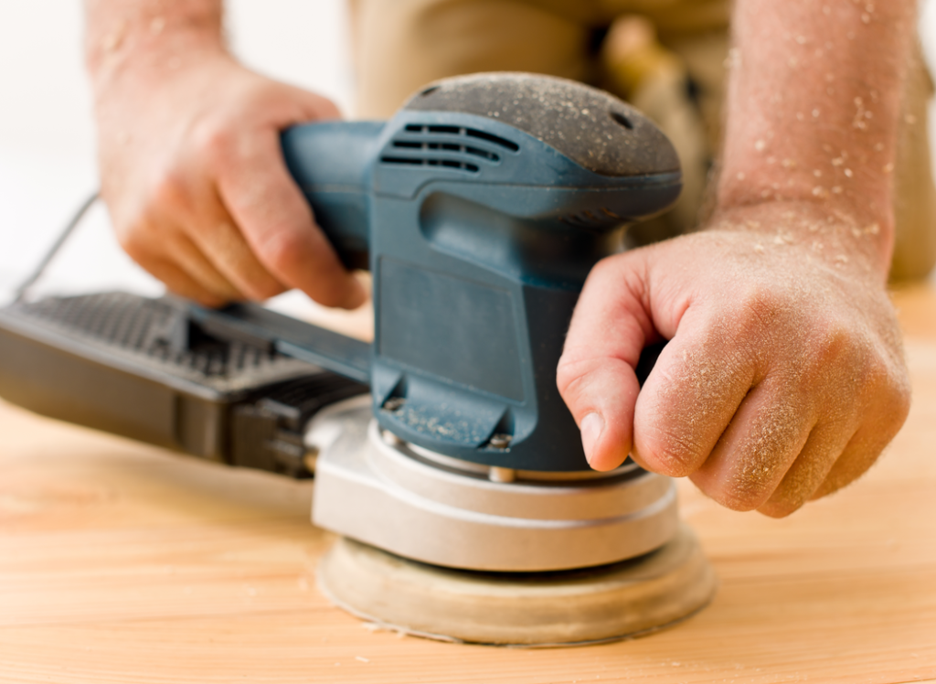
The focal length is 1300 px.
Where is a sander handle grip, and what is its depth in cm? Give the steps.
Pixel: (337, 179)
Edge pixels: (324, 122), (356, 267)
Span in pixels = √((356 - 324)² + (267 - 122)²) = 148 px
Actual span ≈ 5.3 cm
Depth = focal length × actual span / span in pixels = 1300 × 5.3 / 148 = 46.6 cm
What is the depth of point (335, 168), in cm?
46.2
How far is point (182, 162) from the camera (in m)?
0.481
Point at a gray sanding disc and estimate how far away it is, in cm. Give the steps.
Pixel: (520, 595)
Edge pixels: (324, 593), (711, 595)
Span in pixels = √((711 - 324)² + (595 - 593)²) = 387 px
Actual span ≈ 12.1 cm
Depth = focal length × actual span / span in pixels = 1300 × 12.1 / 387 = 40.6 cm
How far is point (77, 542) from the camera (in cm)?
46.3
